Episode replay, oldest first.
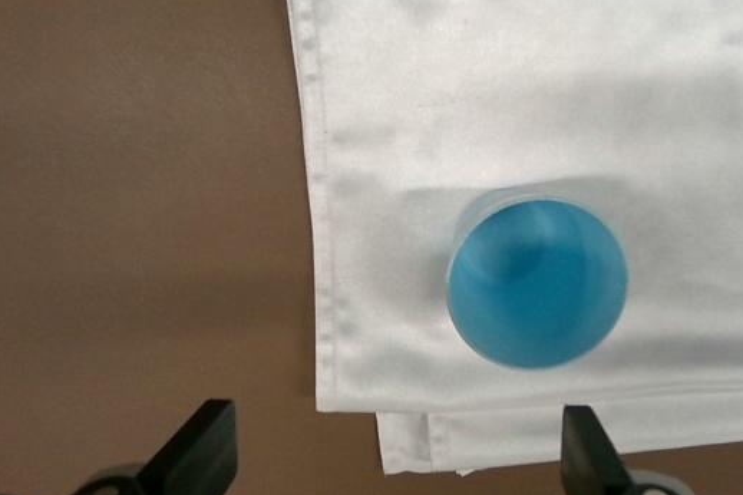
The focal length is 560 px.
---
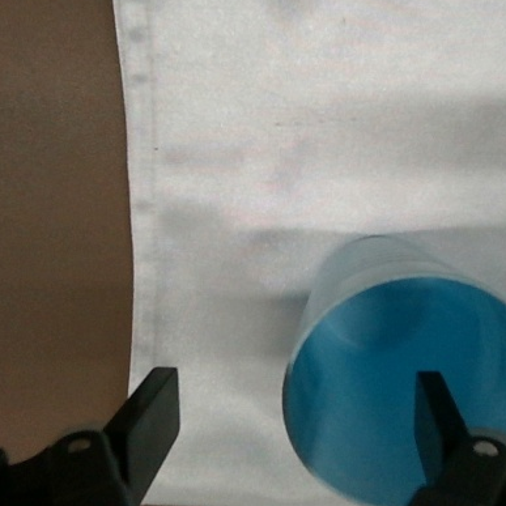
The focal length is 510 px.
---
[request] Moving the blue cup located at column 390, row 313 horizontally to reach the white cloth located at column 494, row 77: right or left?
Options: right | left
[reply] right
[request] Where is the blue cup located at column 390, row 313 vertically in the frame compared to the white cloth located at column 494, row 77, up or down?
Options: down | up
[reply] down
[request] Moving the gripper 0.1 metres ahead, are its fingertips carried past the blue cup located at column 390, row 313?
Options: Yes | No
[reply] Yes
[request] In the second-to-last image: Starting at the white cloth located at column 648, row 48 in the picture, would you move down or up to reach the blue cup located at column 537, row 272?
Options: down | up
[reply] down
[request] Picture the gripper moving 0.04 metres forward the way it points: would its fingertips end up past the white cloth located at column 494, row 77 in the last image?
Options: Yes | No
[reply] No
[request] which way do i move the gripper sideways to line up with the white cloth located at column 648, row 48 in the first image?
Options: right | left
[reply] right
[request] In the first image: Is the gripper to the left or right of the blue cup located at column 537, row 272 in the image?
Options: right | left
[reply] left
